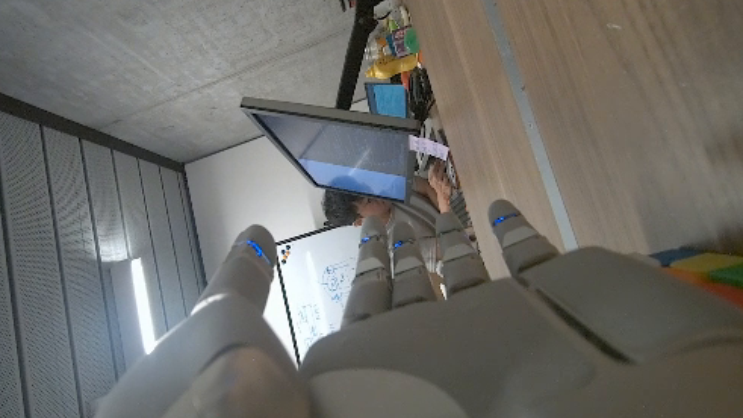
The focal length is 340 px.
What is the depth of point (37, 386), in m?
1.253
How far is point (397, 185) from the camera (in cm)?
92.4
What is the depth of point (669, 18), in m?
0.125
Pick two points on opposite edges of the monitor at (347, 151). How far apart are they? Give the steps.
Actual size ~ 35.5 cm
Edge pixels: (271, 141), (413, 161)
Size in pixels = sqrt((413 - 271)**2 + (161 - 141)**2) = 143 px
